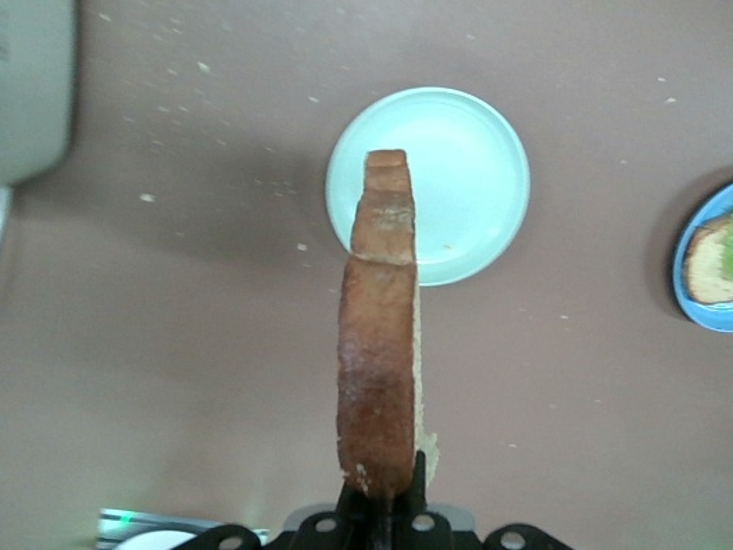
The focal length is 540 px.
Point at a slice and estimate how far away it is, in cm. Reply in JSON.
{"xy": [381, 340], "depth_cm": 11.8}
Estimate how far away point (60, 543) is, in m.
0.658
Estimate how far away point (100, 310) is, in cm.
54.8
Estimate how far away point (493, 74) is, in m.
0.518
